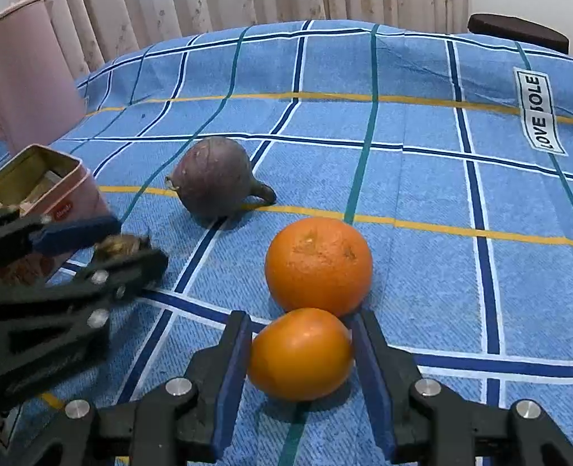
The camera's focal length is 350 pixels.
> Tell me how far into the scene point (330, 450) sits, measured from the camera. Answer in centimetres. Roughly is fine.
~11 cm
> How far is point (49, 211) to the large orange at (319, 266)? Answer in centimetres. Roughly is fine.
~18 cm
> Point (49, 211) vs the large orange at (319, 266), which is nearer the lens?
The large orange at (319, 266)
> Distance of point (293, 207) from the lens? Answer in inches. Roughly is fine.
~8 in
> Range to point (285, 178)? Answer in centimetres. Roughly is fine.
~23 cm
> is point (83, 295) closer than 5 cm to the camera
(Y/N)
N
